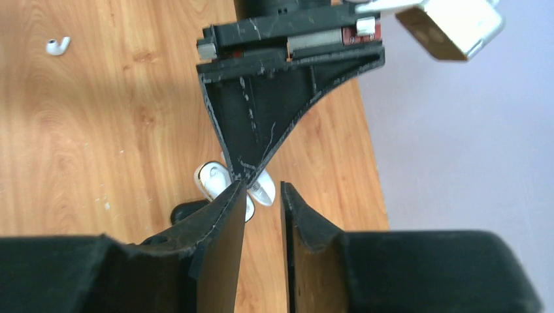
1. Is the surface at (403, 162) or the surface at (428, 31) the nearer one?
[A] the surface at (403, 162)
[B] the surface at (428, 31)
[B] the surface at (428, 31)
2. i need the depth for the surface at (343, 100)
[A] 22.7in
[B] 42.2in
[A] 22.7in
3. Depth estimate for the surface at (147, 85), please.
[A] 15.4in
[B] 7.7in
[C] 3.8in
[A] 15.4in
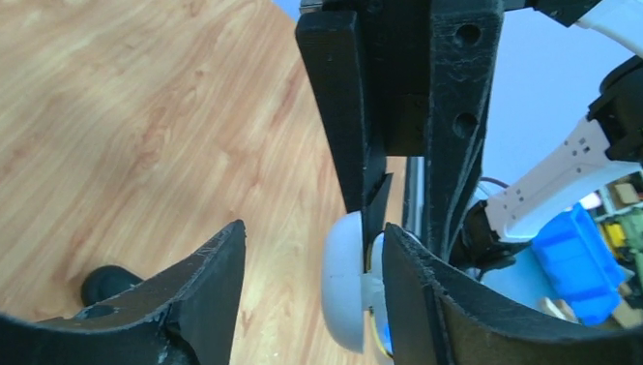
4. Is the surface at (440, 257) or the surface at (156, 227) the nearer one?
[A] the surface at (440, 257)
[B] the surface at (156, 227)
[A] the surface at (440, 257)
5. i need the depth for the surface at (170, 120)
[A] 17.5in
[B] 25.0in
[A] 17.5in
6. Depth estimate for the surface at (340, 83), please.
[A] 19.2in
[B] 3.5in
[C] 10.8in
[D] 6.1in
[D] 6.1in
